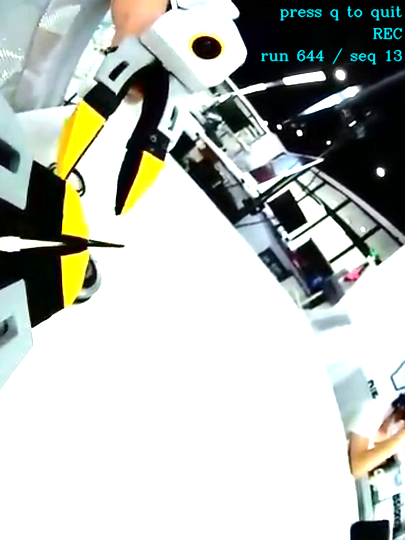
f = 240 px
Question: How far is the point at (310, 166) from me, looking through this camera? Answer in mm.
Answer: 594mm

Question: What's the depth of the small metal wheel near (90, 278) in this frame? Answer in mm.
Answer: 146mm

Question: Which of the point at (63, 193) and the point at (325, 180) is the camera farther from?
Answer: the point at (325, 180)

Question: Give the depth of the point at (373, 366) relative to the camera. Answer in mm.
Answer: 1607mm

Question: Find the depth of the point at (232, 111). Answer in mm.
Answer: 2923mm

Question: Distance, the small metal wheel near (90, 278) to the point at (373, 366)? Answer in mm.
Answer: 2367mm

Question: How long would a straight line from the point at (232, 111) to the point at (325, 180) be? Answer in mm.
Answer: 2327mm

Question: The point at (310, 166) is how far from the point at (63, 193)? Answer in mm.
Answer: 698mm

